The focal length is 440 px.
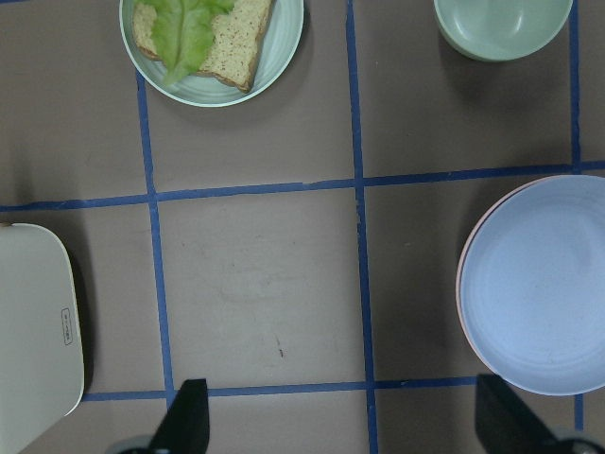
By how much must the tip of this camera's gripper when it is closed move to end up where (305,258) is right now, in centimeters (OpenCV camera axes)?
(-1.2, -2.3, 34.8)

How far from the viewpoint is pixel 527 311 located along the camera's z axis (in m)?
0.49

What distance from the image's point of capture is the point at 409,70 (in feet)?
1.60

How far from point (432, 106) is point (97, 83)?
38.1 cm

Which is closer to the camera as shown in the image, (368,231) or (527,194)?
(527,194)

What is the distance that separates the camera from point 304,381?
52.0 centimetres

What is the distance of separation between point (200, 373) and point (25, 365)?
182 mm

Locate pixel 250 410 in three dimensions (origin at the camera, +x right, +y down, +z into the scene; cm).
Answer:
(-6.6, 21.7, 52.6)

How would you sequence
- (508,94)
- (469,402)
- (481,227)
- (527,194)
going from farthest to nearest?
1. (469,402)
2. (508,94)
3. (527,194)
4. (481,227)

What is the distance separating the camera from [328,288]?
0.51 m

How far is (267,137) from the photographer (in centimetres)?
49.9

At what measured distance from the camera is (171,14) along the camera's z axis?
17.62 inches

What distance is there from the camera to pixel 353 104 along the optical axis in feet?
1.61

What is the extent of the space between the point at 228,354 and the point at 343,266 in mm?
173

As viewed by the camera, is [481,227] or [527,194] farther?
[527,194]

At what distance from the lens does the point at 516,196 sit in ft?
1.41

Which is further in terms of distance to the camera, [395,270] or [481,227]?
[395,270]

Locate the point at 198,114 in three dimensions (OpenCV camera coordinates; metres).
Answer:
(-0.122, -0.130, 0.501)

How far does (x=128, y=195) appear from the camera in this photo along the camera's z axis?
512 millimetres

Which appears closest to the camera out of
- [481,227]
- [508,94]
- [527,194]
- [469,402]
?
[481,227]

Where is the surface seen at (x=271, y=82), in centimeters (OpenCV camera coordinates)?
(-3.6, -15.6, 47.0)

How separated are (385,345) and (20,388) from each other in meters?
0.38

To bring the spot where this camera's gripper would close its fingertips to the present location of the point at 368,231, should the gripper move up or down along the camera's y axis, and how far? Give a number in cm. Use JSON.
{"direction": "up", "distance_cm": 5.5}

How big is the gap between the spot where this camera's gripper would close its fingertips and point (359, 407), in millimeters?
395

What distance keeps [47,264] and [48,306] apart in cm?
4.5

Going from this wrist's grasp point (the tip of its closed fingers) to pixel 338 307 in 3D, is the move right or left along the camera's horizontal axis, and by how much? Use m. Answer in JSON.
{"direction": "right", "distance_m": 0.027}

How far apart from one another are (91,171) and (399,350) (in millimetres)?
416
